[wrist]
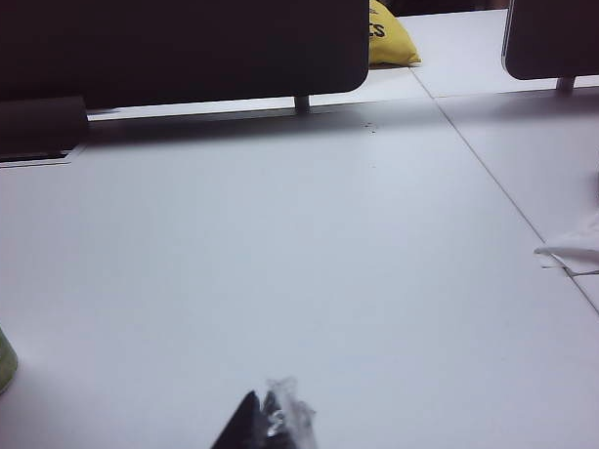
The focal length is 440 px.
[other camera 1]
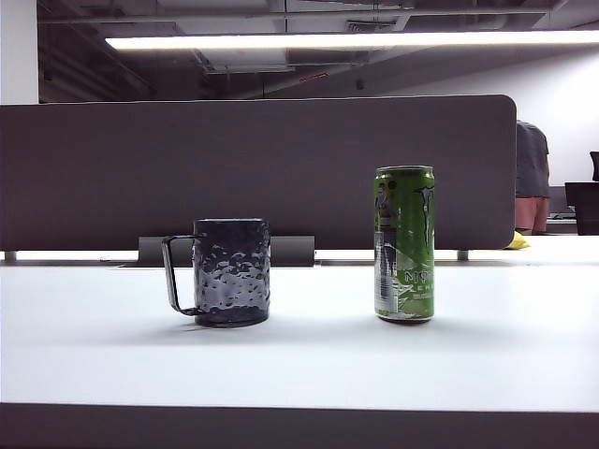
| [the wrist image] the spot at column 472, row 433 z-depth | 23 cm |
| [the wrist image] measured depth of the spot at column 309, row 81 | 65 cm |
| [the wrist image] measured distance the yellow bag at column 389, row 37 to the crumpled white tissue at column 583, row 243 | 57 cm |
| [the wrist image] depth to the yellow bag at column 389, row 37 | 80 cm |
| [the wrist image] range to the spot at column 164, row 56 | 62 cm |
